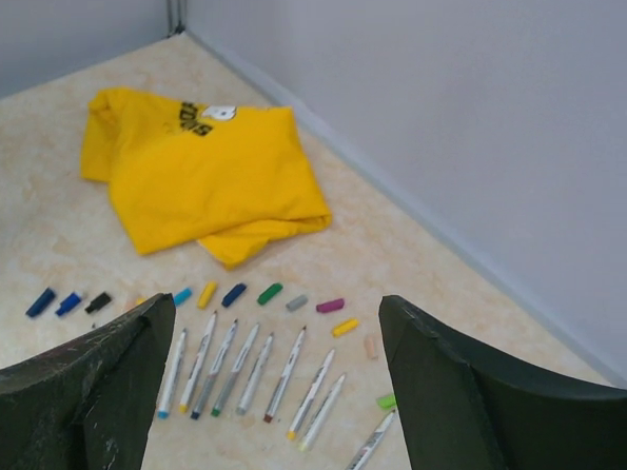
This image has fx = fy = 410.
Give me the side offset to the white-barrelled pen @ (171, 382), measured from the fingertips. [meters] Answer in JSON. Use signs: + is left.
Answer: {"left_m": 0.140}
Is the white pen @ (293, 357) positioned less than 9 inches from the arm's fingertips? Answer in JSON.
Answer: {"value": false}
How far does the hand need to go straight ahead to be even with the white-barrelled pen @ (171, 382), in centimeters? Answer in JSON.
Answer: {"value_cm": 11.0}
